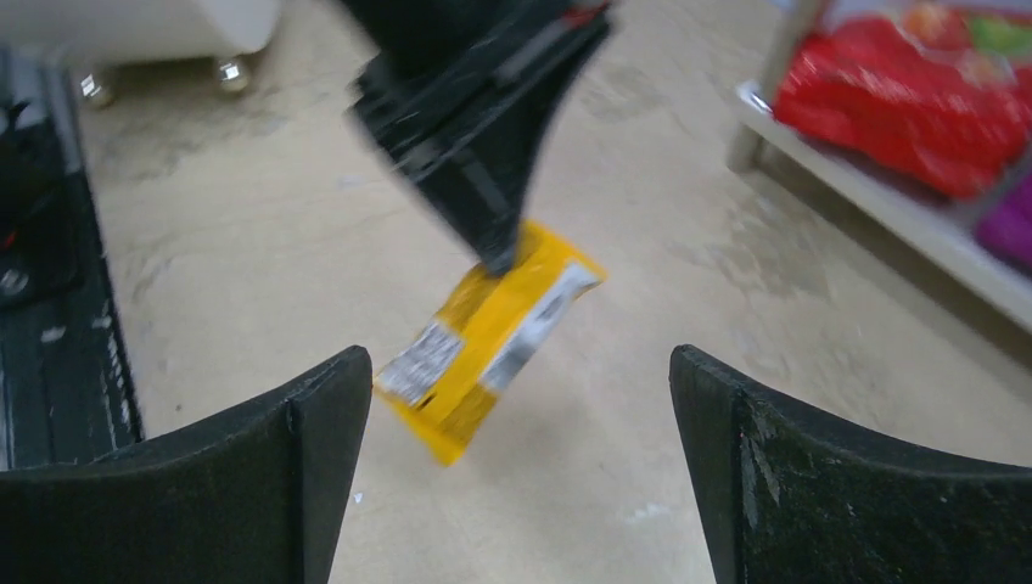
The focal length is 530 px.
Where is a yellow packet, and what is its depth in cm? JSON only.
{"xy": [442, 382], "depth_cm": 25.8}
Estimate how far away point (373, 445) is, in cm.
31.2
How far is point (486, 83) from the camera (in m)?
0.180
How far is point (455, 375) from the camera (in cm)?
25.9
